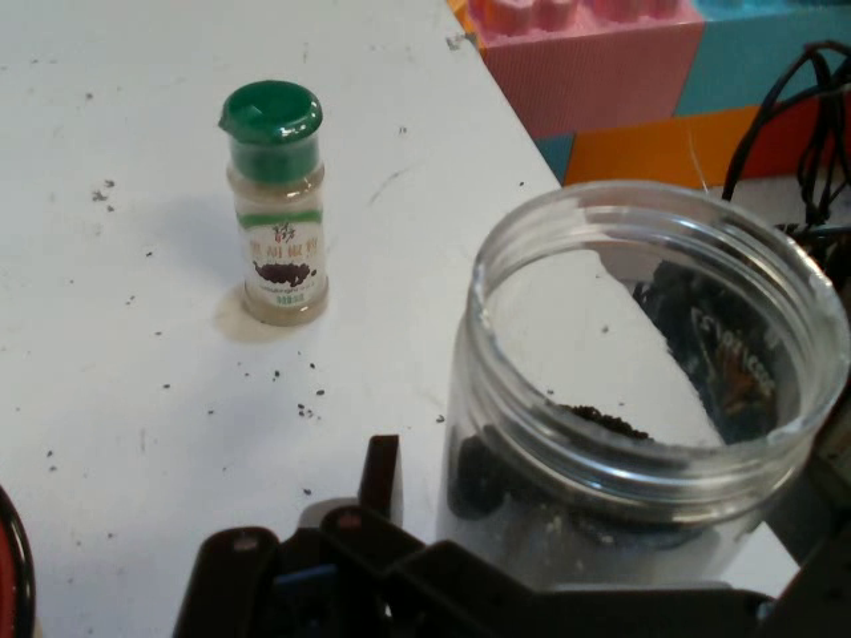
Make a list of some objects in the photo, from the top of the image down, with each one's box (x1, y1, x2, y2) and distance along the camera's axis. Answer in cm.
- colorful foam block: [449, 0, 851, 186], 105.6 cm
- red black bowl: [0, 488, 35, 638], 22.0 cm

